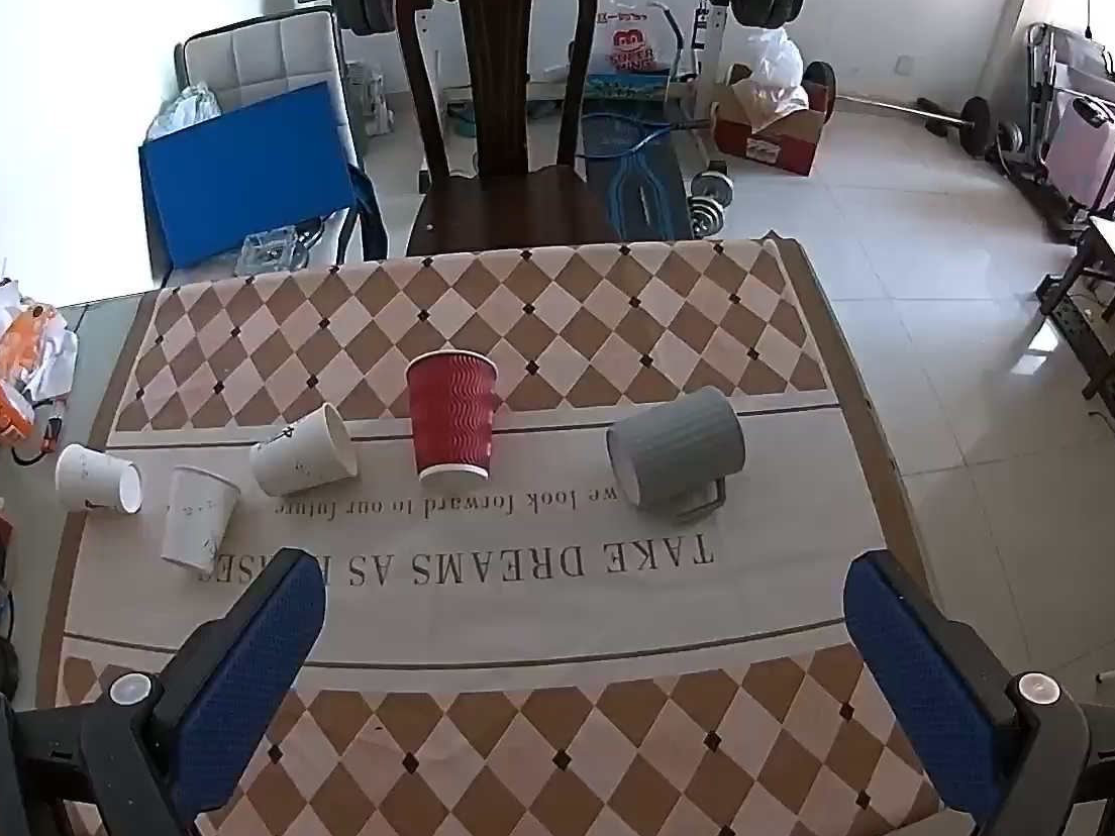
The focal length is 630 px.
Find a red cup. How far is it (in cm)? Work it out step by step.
Position in the image: (450, 385)
Edge pixels: (411, 418), (493, 416)
Apparent size = sqrt((493 - 411)^2 + (418 - 416)^2) = 82 px
Actual size ≈ 7.5 cm
Distance = focal length * actual size / apparent size = 630 * 7.5 / 82 = 57.6 cm
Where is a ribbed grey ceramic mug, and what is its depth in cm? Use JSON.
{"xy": [687, 444], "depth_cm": 52.7}
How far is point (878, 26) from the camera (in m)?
2.19
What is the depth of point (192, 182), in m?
1.10
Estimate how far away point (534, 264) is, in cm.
76.2
